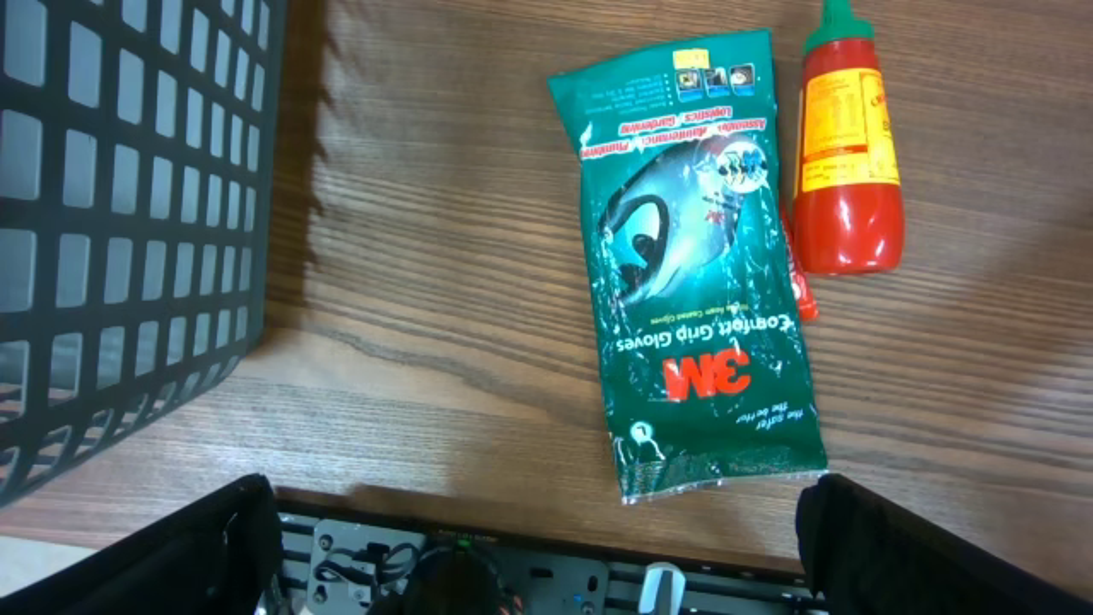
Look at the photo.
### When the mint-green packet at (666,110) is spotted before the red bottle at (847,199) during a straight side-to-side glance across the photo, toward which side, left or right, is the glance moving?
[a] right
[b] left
[a]

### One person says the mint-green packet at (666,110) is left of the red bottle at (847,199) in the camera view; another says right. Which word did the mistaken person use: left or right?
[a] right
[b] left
[a]

